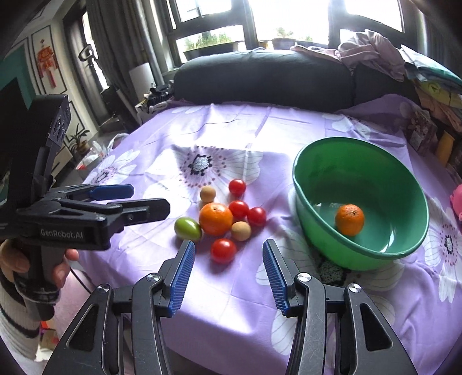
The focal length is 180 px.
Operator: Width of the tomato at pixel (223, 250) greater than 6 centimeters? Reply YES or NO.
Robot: NO
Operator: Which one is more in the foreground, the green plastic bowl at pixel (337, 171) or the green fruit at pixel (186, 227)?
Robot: The green fruit
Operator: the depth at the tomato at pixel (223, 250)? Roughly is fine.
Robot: About 20 centimeters
